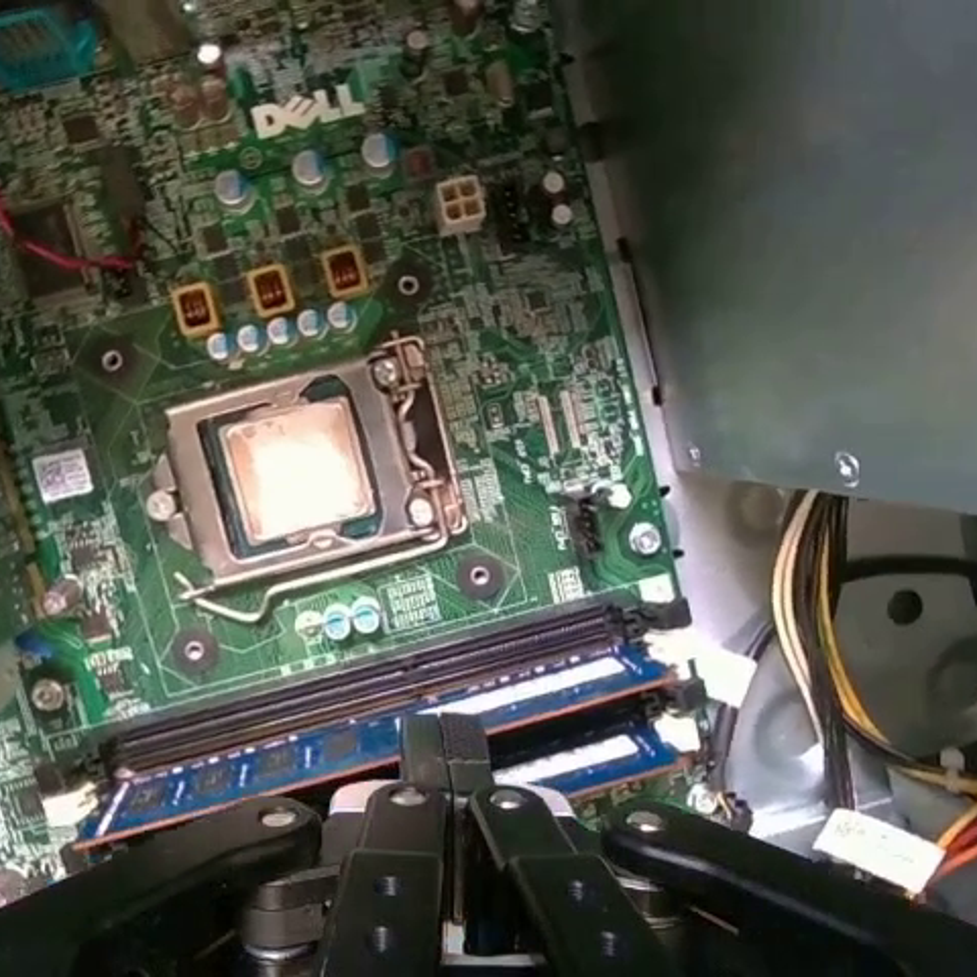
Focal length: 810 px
Question: the square silver processor chip at 298,473 how wide
Answer: Around 3.3 cm, I'd say.

